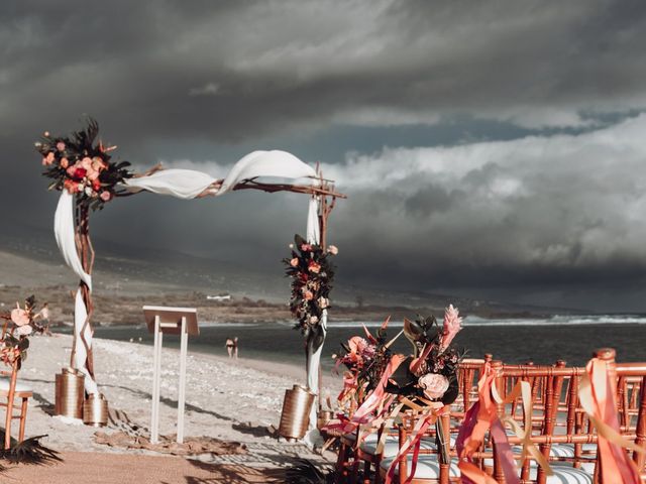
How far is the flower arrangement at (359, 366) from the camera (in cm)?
343.8
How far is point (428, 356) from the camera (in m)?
3.012
